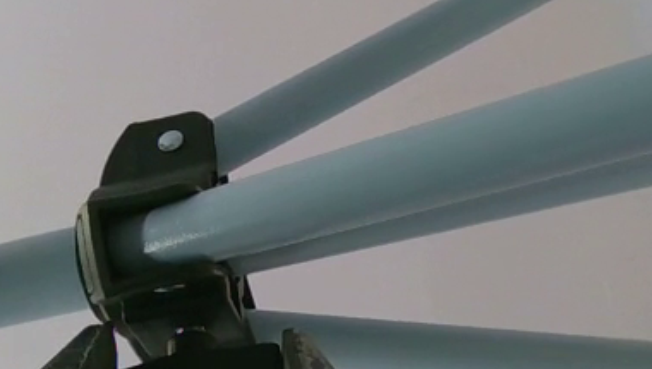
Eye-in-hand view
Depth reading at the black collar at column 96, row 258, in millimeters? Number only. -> 144
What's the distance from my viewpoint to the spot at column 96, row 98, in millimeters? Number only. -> 588
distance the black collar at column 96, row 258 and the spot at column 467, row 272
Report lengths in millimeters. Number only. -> 428
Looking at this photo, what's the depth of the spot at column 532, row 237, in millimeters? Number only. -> 547
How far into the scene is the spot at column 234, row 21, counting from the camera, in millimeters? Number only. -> 613
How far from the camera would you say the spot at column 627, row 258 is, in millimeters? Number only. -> 537
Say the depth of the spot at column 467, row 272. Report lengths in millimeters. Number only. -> 543
